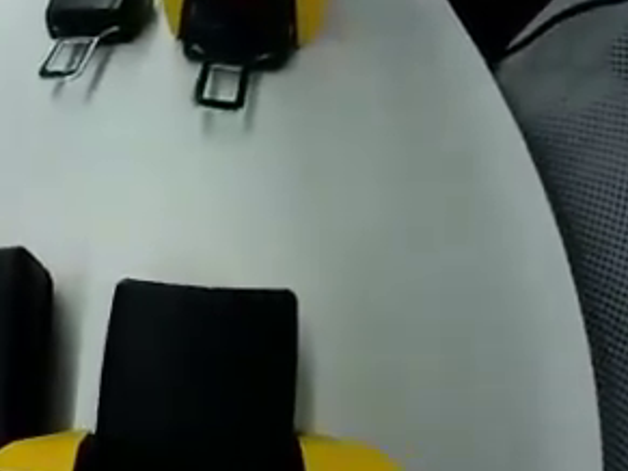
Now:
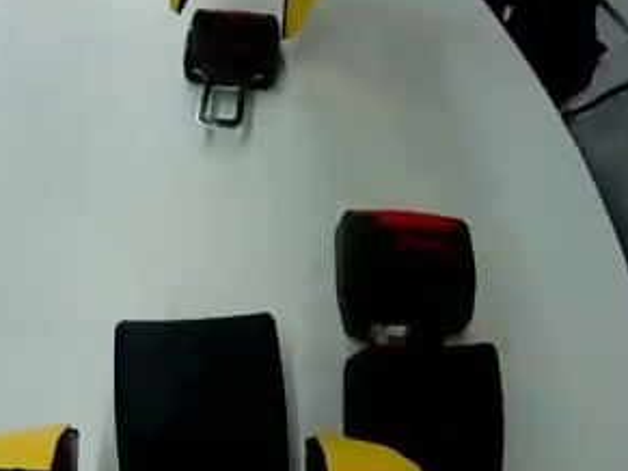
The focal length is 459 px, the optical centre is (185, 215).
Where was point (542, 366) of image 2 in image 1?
[416, 340]
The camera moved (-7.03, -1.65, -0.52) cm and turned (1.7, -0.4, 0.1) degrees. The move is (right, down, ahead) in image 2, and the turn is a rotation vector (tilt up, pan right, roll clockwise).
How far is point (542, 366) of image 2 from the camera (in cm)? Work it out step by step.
In image 1: (416, 340)
Lens distortion: too large to triangulate
Depth by eye ~ 14.2 cm
